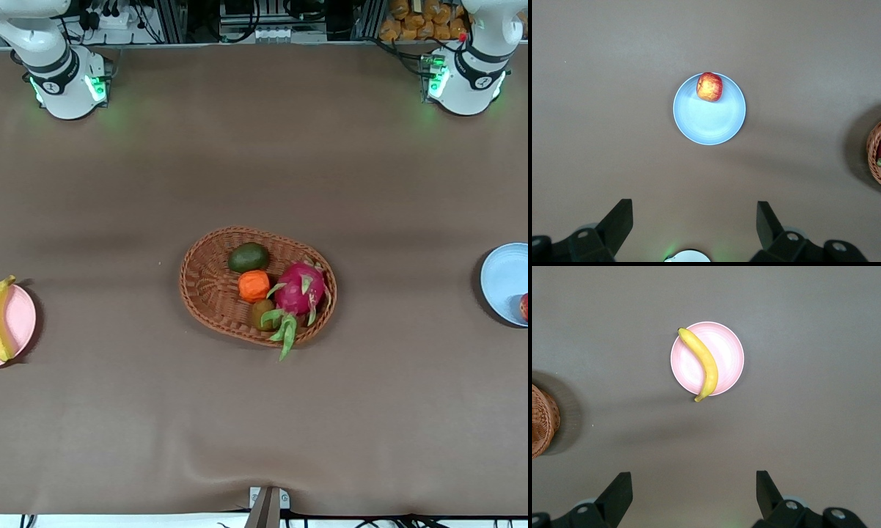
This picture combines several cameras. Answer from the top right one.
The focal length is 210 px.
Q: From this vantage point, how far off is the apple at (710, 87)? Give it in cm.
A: 53.2 cm.
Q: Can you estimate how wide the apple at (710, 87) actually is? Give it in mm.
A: It's about 66 mm across.
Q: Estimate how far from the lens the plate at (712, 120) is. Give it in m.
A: 0.611 m from the camera.
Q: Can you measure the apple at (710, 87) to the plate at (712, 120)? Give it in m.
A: 0.112 m or so.
